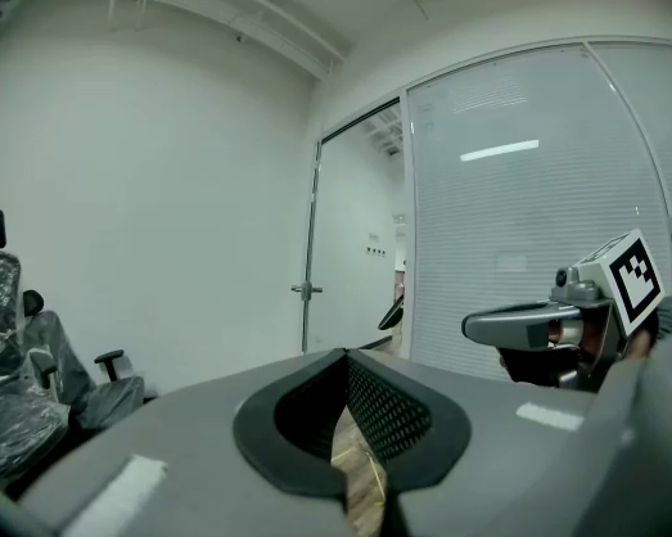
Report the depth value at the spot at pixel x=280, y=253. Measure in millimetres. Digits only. 1638
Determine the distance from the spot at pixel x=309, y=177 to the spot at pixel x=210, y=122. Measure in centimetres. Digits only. 93.8
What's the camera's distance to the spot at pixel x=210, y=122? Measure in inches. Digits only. 44.8
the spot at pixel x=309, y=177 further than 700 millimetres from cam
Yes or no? yes
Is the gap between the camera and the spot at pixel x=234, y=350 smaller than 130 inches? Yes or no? yes
